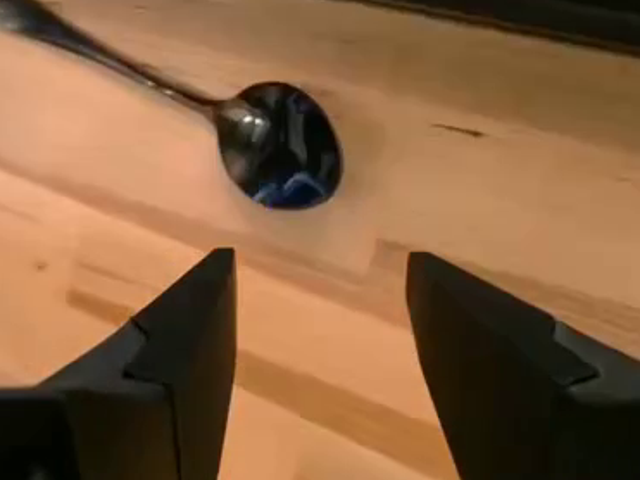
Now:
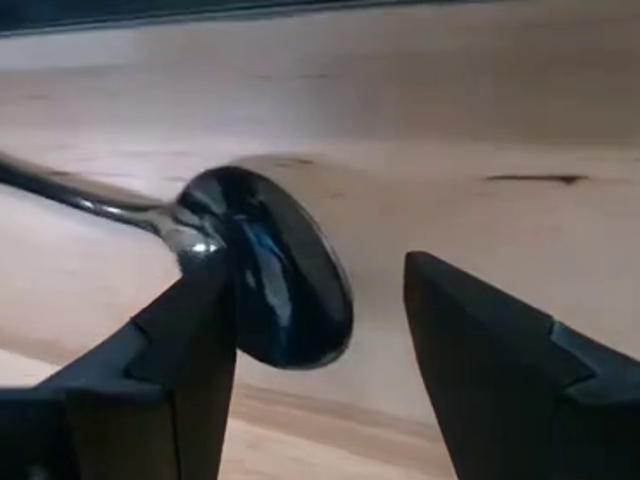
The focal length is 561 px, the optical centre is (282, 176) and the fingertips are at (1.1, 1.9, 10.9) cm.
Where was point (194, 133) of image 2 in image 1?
[255, 58]
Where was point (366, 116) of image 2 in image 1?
[372, 72]
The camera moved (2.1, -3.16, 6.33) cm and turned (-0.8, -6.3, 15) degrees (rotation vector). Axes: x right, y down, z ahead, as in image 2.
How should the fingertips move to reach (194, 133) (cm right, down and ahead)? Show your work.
Match in image 1: (255, 58)
Lens distortion: small
Without the rotation = (255, 58) rotated by (0.8, 6.3, -15) degrees = (285, 53)
Shift in x = 285 - 194 = 91 px
Pixels from centre = 285 - 282 = 3 px
Depth = (focal length * move right - pixels from centre * move ahead) / shift = (561 * 2.1 - 3 * 6.33) / 91 = (1178.1 - 18.99) / 91 = 1159.11 / 91 = 12.7 cm
Right of the camera = (x - centre x) * depth / focal length = (194 - 282) * 12.7 / 561 = -2.0 cm
Down from the camera = (y - centre y) * depth / focal length = (133 - 176) * 12.7 / 561 = -1.0 cm
From the fingertips = (right, down, depth) - fingertips = (-2.0, -1.0, 12.7) - (1.1, 1.9, 10.9) = (-3.1, -2.9, 1.8) cm
Would the fingertips close on that exact spot? no
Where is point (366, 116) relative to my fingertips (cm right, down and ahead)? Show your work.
Match in image 1: (372, 72)
Lens distortion: small
Without the rotation = (372, 72) rotated by (0.8, 6.3, -15) degrees = (404, 33)
Shift in y = 33 - 116 = -83 px
Pixels from centre = 33 - 176 = -143 px
Depth = (focal length * move down - pixels from centre * move ahead) / shift = (561 * (-3.16) - (-143) * 6.33) / (-83) = (-1772.76 - (-905.19)) / (-83) = -867.57 / (-83) = 10.5 cm
Right of the camera = (x - centre x) * depth / focal length = (366 - 282) * 10.5 / 561 = 1.6 cm
Down from the camera = (y - centre y) * depth / focal length = (116 - 176) * 10.5 / 561 = -1.1 cm
From the fingertips = (right, down, depth) - fingertips = (1.6, -1.1, 10.5) - (1.1, 1.9, 10.9) = (0.5, -3.0, -0.4) cm
Would the fingertips close on that exact spot? no
